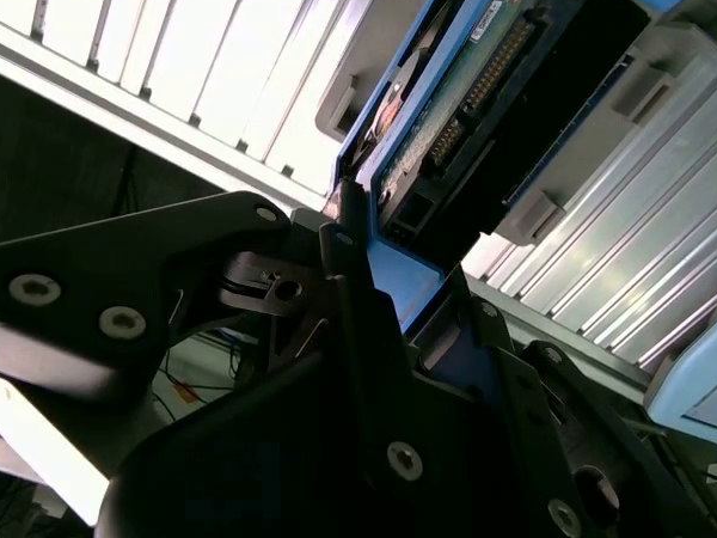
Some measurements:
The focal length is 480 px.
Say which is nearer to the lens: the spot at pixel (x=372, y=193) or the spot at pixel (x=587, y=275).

The spot at pixel (x=372, y=193), I think.

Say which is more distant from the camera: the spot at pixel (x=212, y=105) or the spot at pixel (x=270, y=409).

The spot at pixel (x=212, y=105) is the more distant one.

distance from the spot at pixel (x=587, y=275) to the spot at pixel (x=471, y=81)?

roughly 35.6 centimeters

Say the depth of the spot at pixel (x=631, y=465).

Its depth is about 9.9 centimeters.

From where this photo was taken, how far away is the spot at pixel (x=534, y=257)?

I'd say 41.6 centimeters.

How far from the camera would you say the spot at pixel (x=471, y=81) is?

Approximately 12.0 centimeters.

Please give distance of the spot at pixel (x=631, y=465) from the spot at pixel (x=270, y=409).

I get 7.8 centimeters.

